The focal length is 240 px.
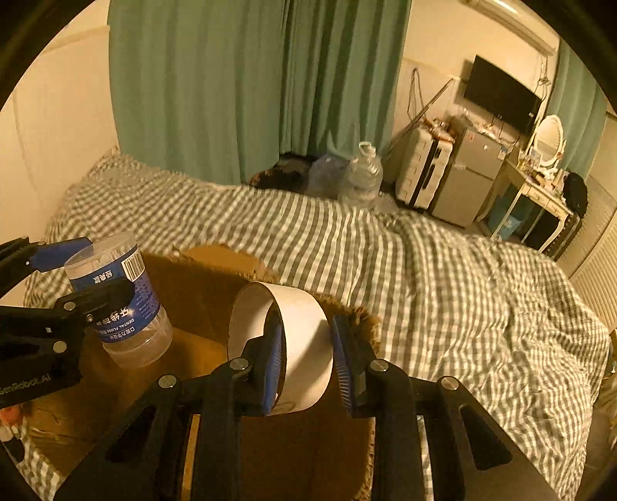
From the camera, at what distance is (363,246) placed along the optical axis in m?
0.414

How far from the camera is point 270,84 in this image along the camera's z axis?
1.410 metres

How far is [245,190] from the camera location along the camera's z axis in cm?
49.1

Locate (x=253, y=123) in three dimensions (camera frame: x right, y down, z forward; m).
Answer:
(-0.374, -0.917, 1.402)

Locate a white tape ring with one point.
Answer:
(305, 339)

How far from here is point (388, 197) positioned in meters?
1.708

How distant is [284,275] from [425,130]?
1595 mm

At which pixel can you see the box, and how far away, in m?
[193,293], 0.209 m

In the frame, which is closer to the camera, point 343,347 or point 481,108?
point 343,347

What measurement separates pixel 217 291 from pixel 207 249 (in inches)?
1.57

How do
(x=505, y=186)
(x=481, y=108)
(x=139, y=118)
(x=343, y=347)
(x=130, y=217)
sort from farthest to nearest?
(x=505, y=186)
(x=481, y=108)
(x=139, y=118)
(x=130, y=217)
(x=343, y=347)

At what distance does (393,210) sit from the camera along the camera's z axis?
1615mm

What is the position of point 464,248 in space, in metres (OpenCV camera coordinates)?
(0.312, -0.021, 0.401)

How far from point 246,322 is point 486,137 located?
1.833m

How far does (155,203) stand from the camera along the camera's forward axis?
42.2 cm

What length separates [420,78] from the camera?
1289 mm

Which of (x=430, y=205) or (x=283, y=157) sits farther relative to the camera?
(x=283, y=157)

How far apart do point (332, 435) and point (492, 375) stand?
0.922 feet

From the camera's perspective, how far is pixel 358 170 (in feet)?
4.581
